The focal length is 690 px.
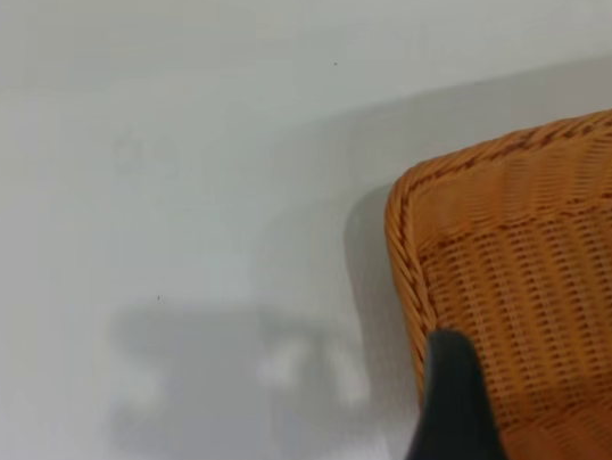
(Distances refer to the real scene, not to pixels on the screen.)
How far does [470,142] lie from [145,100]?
0.732 feet

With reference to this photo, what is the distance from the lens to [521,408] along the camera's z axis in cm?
9.9

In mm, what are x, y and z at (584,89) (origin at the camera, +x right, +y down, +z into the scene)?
(201, -102, 498)

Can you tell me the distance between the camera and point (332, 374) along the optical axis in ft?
1.463

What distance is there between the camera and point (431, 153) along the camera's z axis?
1.572 ft

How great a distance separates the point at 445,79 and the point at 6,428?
0.361 meters

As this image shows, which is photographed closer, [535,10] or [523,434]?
[523,434]

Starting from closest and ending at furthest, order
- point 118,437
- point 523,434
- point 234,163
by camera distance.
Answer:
point 523,434
point 118,437
point 234,163

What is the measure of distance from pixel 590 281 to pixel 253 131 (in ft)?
0.805

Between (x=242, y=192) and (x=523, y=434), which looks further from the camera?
(x=242, y=192)

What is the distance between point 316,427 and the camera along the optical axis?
1.440 ft

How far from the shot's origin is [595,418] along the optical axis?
124 mm

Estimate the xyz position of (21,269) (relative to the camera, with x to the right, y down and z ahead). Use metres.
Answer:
(-0.175, 0.024, 0.442)

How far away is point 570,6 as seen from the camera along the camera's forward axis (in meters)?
0.510

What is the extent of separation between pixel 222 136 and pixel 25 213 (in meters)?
0.132

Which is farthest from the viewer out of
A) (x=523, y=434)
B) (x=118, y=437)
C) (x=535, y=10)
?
(x=535, y=10)

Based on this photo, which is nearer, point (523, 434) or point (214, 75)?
point (523, 434)

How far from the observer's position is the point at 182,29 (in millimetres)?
481

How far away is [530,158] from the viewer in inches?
15.23

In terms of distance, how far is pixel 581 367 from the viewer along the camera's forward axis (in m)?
0.446

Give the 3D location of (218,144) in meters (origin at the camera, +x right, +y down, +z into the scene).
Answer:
(-0.058, -0.058, 0.468)

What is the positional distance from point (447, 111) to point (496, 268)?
0.117m

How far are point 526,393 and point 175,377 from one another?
360 mm
